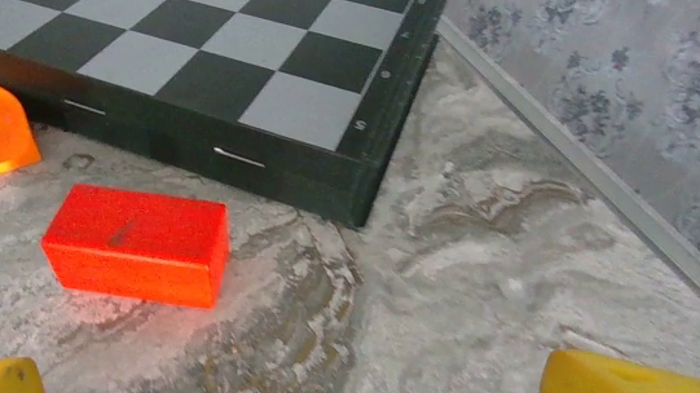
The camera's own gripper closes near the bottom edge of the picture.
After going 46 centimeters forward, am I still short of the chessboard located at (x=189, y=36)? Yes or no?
no
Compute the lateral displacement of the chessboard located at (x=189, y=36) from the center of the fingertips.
2 inches to the left
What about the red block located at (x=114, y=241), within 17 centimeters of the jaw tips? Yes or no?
yes
